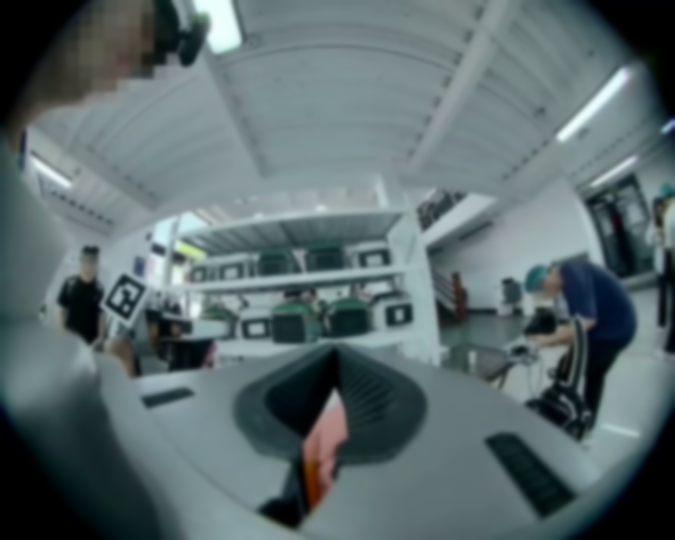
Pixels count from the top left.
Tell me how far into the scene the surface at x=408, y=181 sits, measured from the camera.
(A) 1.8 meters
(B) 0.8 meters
A
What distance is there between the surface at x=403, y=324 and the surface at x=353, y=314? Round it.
0.4 meters
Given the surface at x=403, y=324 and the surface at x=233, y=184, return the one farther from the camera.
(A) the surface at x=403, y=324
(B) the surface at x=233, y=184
B
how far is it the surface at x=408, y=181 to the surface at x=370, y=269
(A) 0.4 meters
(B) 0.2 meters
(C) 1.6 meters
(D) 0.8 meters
C
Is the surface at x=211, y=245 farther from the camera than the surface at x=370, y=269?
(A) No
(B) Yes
B
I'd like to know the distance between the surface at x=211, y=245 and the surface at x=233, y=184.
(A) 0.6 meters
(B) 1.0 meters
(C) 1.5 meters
B
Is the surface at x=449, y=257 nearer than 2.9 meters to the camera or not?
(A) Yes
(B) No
B
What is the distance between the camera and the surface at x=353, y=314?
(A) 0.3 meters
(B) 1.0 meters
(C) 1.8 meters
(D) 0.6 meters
B
